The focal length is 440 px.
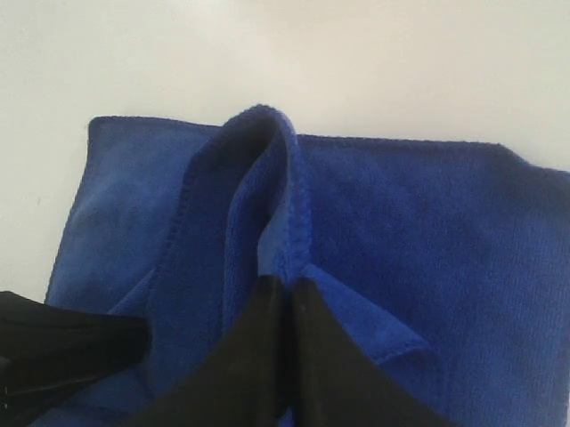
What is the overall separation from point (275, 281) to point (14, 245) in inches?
11.60

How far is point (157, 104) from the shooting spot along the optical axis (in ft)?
0.964

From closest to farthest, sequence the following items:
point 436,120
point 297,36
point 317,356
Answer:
point 317,356, point 436,120, point 297,36

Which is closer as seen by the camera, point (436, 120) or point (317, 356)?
point (317, 356)

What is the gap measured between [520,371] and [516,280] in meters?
0.033

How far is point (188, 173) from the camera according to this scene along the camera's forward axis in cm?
24.8

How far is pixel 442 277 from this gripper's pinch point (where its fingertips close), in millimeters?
91

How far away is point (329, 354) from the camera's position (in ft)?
0.260

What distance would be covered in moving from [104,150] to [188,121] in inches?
2.80

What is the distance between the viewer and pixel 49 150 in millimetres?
338

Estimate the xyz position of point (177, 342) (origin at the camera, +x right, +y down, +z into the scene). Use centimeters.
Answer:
(-5.4, 7.4, 22.3)

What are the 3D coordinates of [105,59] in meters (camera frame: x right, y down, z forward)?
(-0.134, -0.103, 0.333)

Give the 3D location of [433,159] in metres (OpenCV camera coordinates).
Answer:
(0.067, -0.016, 0.197)

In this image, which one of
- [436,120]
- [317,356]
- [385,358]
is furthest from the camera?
[436,120]

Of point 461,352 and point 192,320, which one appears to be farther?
point 192,320

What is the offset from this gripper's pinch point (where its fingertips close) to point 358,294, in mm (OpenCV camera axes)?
(34, 12, 75)

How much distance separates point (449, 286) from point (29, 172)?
316 mm

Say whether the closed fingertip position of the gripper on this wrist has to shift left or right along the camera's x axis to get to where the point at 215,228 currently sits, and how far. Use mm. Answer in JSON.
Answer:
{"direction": "left", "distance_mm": 36}

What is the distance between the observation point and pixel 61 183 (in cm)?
32.2

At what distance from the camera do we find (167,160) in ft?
0.899

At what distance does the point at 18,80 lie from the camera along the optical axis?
1.267 ft

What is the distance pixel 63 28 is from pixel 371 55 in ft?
0.922

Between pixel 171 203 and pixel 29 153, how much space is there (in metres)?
0.164

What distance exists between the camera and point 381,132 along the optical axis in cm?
21.2

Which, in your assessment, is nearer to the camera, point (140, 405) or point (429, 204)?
point (429, 204)

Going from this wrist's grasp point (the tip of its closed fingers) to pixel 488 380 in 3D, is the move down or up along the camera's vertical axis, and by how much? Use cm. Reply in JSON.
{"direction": "down", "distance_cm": 3.7}

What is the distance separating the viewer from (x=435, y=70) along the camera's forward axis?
20.7cm
